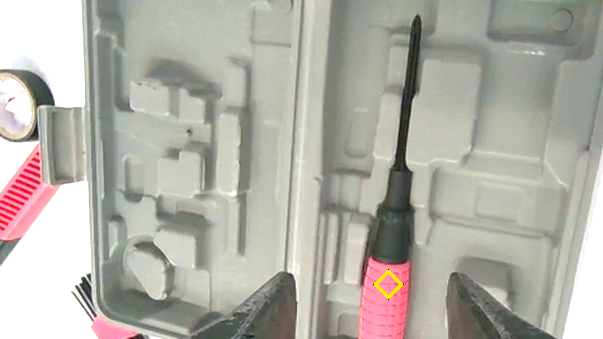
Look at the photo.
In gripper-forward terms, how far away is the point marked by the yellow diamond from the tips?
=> ~43 mm.
